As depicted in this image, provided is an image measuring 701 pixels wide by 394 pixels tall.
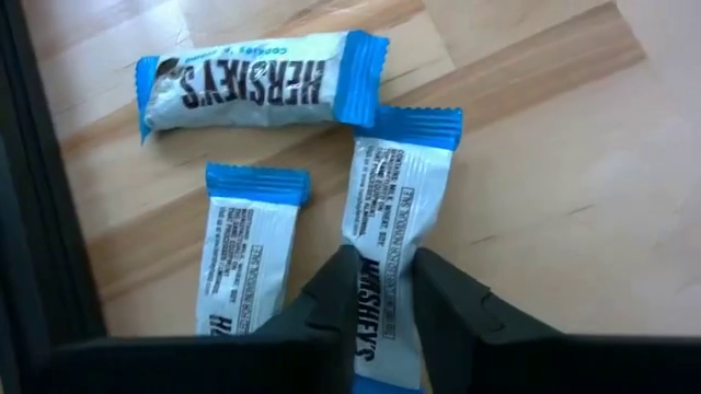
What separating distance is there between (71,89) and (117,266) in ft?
0.24

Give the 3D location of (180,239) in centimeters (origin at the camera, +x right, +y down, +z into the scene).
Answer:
(-6.2, 1.4, 12.6)

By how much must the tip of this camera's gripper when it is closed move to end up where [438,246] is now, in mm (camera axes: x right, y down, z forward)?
(17, -5, 2)

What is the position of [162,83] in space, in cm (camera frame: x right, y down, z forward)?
(-6.5, -4.0, 12.0)

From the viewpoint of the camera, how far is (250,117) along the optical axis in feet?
0.38

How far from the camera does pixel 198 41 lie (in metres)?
0.13

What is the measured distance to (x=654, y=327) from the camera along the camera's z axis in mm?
100

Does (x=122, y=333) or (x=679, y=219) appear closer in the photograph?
(x=679, y=219)

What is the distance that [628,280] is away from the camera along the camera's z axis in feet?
0.34

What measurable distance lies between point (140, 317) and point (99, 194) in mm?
49

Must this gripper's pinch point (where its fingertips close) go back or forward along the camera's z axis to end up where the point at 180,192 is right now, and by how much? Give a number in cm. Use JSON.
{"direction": "forward", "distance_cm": 1.8}

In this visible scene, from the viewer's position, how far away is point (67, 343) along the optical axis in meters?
0.12

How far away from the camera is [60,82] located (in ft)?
0.46

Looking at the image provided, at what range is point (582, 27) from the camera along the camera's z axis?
0.11 meters

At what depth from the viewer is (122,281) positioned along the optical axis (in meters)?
0.13

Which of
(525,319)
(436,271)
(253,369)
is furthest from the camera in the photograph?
(436,271)

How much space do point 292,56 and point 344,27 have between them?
28 mm

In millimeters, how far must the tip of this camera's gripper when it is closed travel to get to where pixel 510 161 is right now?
50

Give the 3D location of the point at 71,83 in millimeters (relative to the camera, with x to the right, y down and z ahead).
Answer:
(-112, -46, 139)

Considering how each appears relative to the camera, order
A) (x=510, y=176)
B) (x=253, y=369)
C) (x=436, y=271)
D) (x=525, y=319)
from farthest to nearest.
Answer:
(x=510, y=176) → (x=436, y=271) → (x=525, y=319) → (x=253, y=369)

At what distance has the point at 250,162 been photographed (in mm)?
124

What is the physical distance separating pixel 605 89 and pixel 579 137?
1.7cm

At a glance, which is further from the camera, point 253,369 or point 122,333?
point 122,333

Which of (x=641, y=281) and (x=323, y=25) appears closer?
(x=641, y=281)

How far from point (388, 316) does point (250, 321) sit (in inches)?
1.64

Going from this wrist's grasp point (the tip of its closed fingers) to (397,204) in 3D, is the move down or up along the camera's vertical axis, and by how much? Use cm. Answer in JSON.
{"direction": "up", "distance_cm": 1.8}

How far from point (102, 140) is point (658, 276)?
19.3cm
